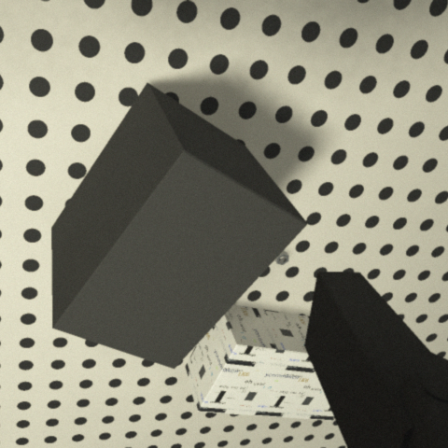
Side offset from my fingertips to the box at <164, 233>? 0.6 inches right
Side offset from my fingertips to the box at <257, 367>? 3.4 inches right
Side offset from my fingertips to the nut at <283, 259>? 4.3 inches right
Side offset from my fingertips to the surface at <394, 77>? 6.4 inches right
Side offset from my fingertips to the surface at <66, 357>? 2.5 inches left
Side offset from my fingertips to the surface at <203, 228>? 1.3 inches right
